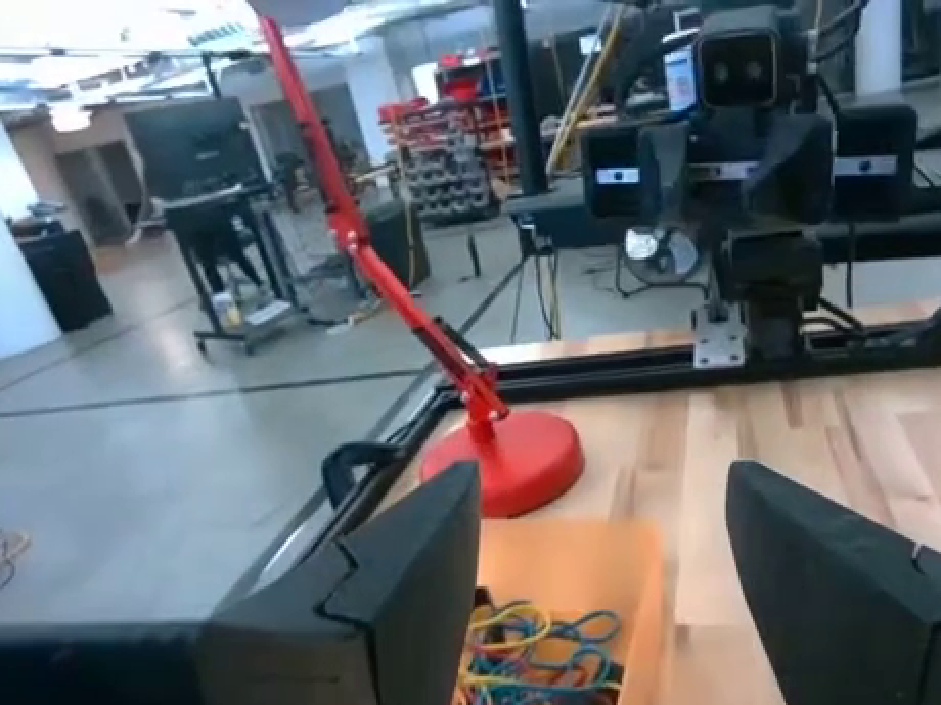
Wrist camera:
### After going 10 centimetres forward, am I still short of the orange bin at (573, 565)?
yes

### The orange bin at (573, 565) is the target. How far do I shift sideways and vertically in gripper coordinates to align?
right by 0.7 centimetres and down by 20.2 centimetres

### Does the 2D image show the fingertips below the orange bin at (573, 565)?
no

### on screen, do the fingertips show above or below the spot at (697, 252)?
below

